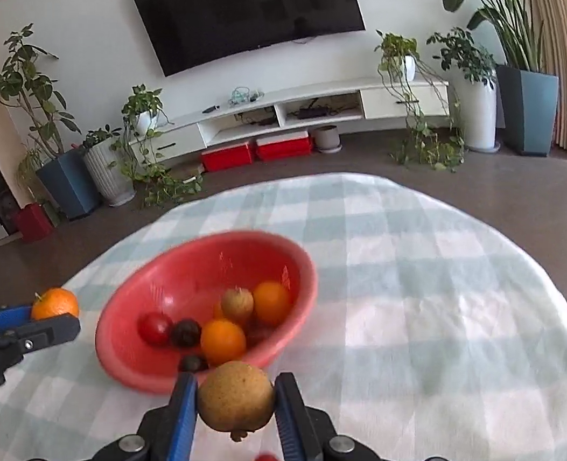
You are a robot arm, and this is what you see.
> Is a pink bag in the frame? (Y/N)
N
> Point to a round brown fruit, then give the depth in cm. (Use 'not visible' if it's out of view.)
(236, 404), 10 centimeters
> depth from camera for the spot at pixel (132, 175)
213 centimeters
